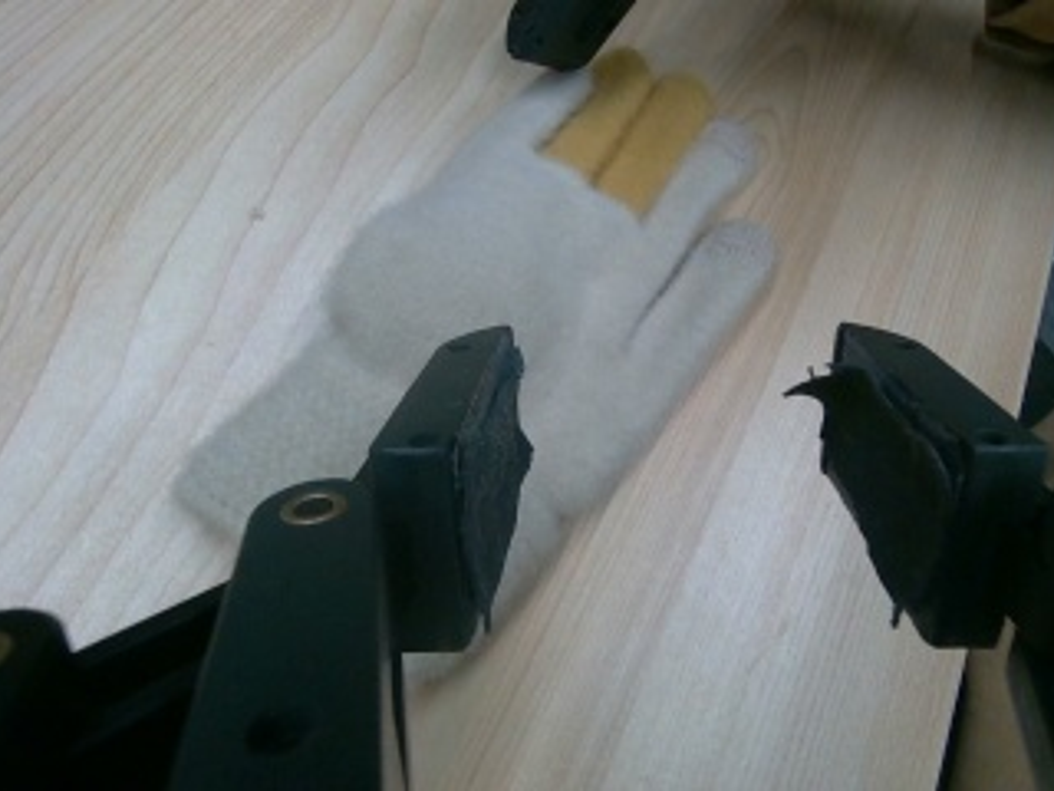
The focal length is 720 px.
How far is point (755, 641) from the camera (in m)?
0.18
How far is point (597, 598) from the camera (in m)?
0.18
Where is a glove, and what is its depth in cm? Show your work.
Position in the image: (554, 242)
Endpoints: (359, 233), (646, 448)
Apparent size = √((646 - 359)² + (448 - 233)²) = 359 px
Physical size ≈ 9.7 cm
Depth = focal length × physical size / apparent size = 720 × 9.7 / 359 = 19.5 cm
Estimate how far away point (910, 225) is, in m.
0.25
